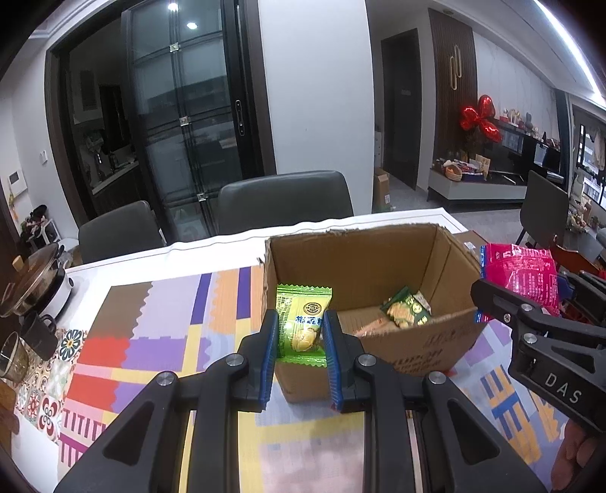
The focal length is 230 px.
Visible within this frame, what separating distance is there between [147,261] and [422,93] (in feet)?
9.530

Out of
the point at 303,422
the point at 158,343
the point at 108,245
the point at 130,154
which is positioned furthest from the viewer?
the point at 130,154

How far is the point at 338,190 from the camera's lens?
63.2 cm

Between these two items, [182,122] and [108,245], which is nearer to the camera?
[108,245]

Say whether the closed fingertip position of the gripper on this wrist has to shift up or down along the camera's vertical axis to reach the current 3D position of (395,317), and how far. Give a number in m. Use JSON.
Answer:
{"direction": "down", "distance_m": 0.050}

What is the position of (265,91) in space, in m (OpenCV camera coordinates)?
(-0.181, -0.865, 0.975)

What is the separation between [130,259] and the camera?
56.1cm

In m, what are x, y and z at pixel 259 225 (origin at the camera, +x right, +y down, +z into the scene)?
(-0.113, -0.088, 0.632)

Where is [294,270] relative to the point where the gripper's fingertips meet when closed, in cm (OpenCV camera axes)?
(-0.7, -1.8, 17.4)

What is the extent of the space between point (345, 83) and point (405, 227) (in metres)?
1.167

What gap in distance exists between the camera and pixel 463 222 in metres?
1.940

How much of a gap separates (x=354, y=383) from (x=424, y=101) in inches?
113.78

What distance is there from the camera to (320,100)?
3.429ft

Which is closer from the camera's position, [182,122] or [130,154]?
[182,122]

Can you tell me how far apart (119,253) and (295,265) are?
70.1cm

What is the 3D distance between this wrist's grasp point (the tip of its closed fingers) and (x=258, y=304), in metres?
0.281

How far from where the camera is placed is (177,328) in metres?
0.360

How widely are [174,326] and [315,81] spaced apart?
1261 millimetres

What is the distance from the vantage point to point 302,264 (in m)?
0.298

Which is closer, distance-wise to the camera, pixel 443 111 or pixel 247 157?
pixel 247 157

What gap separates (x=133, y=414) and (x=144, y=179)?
5.236 feet

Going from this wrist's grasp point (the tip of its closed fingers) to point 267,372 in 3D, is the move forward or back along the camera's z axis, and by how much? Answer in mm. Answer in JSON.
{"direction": "back", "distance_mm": 57}

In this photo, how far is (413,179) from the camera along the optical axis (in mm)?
2639

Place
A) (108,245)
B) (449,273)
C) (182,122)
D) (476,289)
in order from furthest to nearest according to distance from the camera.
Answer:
(182,122) > (108,245) > (449,273) > (476,289)

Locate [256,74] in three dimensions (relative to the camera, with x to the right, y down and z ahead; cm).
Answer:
(-22.2, -94.2, 90.9)

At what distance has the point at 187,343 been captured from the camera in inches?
13.13

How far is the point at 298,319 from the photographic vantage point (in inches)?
4.58
